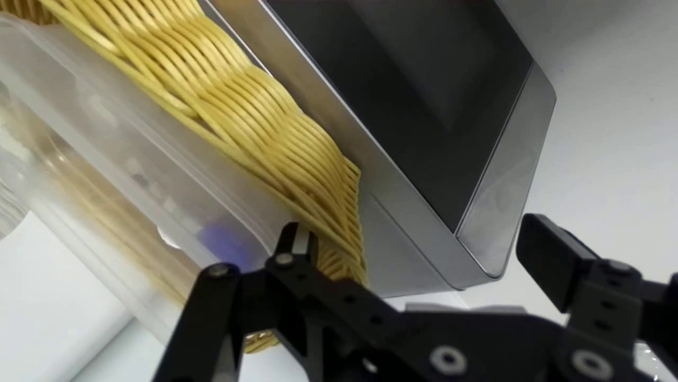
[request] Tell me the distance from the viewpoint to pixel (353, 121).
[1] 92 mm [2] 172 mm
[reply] [2]
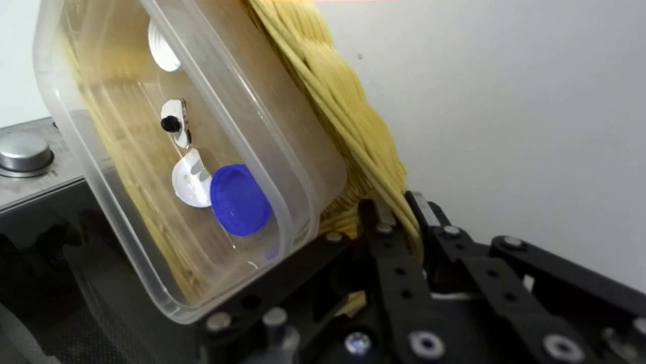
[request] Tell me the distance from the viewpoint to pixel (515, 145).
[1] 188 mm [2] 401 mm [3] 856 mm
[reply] [1]
